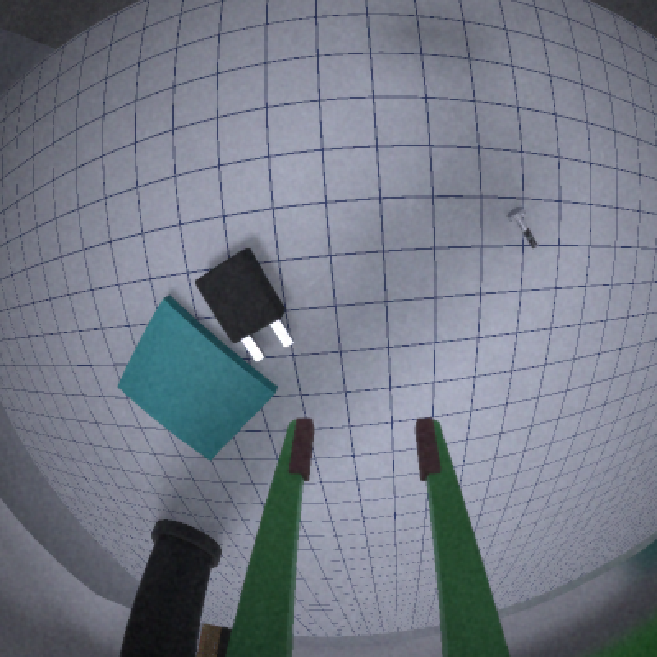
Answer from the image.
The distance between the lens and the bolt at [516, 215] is 153 millimeters.
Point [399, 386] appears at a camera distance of 210 millimeters.
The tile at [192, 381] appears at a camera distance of 207 millimeters.
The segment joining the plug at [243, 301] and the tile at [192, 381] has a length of 78 millimeters.
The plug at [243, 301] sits 174 millimeters from the camera.
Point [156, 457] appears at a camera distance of 253 millimeters.
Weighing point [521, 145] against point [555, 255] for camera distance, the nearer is point [521, 145].
